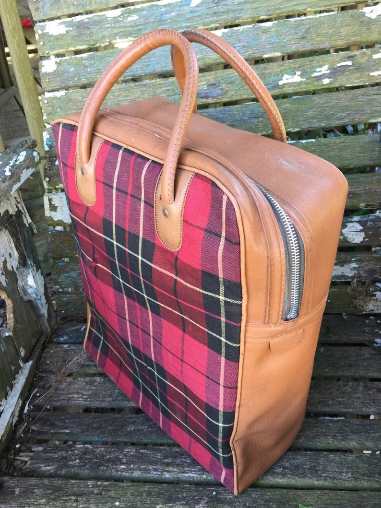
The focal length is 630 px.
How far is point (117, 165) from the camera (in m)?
0.64
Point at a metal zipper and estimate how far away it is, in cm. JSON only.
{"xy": [290, 258], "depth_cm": 56.5}
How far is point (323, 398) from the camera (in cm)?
79.0
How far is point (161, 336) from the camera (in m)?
0.67
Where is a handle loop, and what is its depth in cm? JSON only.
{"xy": [107, 85], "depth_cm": 64.8}
